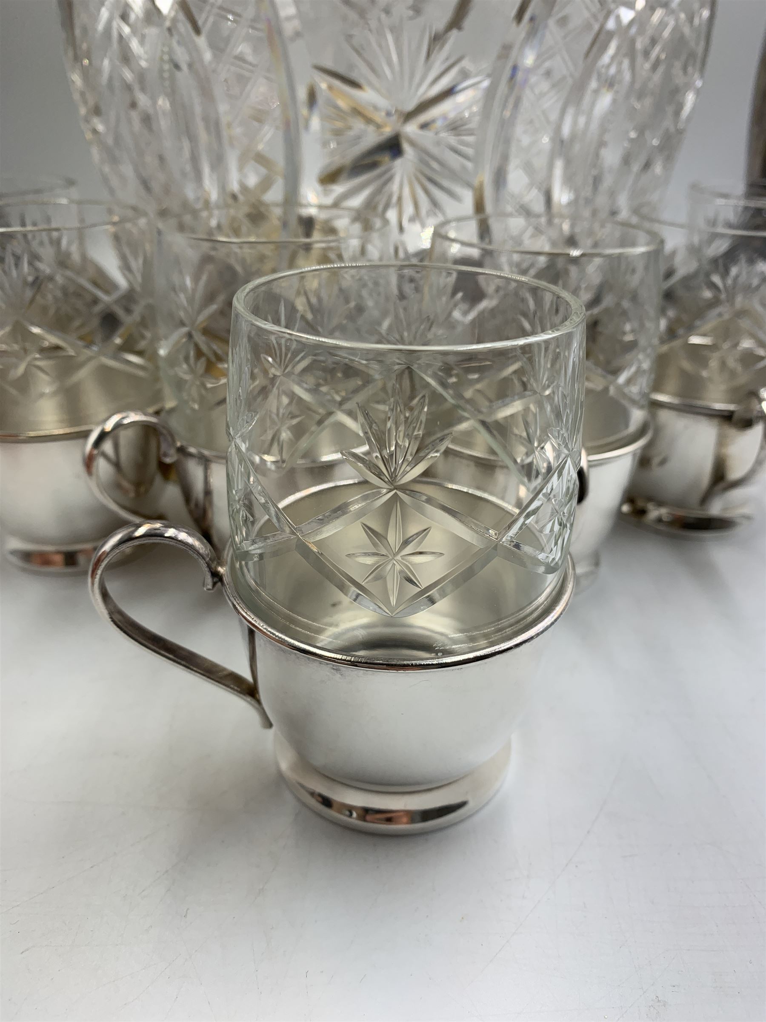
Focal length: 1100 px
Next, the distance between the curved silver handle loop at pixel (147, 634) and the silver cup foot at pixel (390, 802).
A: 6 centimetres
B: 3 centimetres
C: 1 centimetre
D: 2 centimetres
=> A
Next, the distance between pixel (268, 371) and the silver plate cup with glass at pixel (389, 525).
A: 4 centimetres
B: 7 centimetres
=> A
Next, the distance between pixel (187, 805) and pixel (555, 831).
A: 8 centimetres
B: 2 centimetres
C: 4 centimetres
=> A
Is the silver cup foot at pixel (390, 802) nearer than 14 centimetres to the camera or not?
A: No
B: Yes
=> A
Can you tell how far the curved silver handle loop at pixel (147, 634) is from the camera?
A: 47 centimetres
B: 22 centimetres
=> B
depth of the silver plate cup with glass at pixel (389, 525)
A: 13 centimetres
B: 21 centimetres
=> B
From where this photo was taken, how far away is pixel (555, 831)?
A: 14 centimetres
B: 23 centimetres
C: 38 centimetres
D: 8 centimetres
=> B
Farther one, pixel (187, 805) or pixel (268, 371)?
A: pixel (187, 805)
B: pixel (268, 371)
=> A
